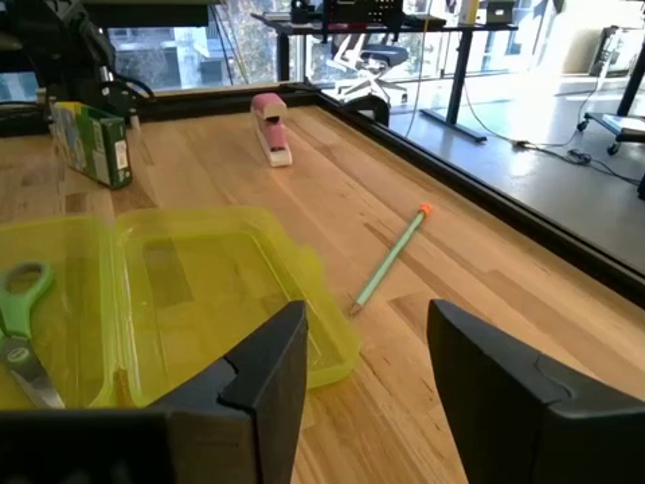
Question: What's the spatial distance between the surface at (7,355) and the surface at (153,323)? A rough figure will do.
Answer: Just about 9 cm.

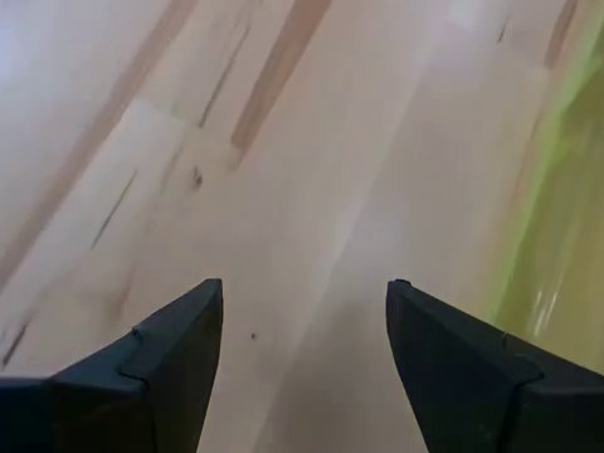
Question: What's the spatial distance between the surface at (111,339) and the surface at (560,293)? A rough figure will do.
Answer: Just about 15 cm.

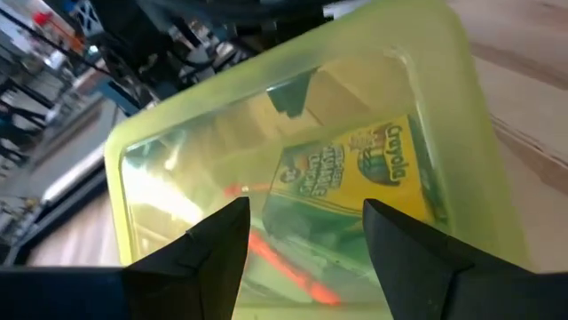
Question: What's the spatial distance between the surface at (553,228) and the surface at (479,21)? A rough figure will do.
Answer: Just about 19 cm.

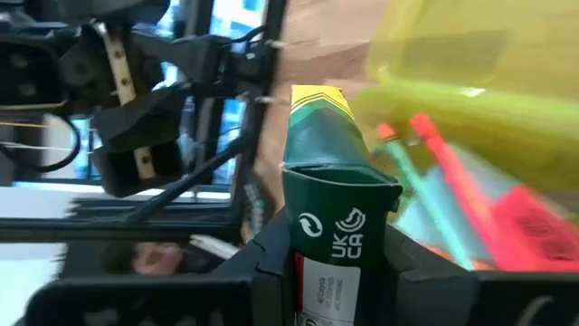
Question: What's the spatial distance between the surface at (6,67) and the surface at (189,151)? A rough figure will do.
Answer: Just about 84 cm.

